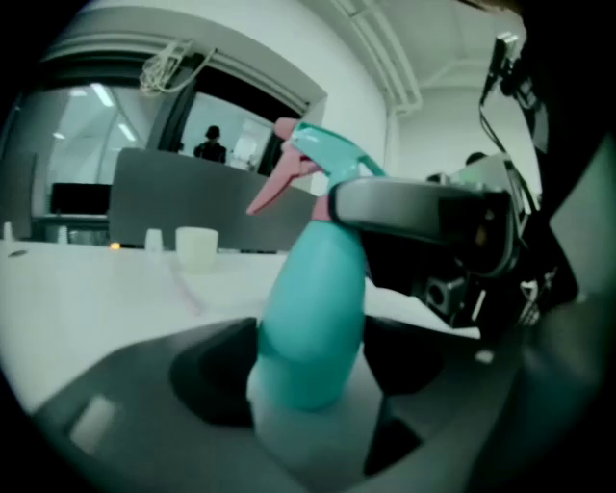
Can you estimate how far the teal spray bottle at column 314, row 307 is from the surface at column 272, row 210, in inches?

Approximately 16.2 inches.

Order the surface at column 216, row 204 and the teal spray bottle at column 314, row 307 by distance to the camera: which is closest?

The teal spray bottle at column 314, row 307, it seems.

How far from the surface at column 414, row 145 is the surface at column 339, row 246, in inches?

Around 88.9 inches, point to point.

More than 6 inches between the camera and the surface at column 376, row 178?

No

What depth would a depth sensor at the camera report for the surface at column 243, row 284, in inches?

Roughly 9.7 inches.

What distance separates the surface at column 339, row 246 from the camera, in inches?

About 3.9 inches.

